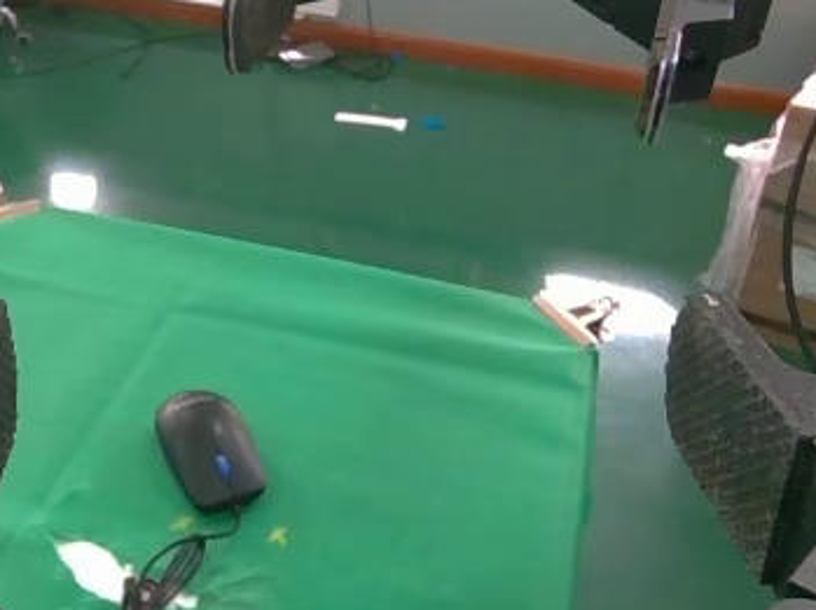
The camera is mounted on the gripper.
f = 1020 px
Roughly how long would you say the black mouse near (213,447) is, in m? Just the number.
0.084
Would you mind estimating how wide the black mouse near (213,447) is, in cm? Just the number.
5.7
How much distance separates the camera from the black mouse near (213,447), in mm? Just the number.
670
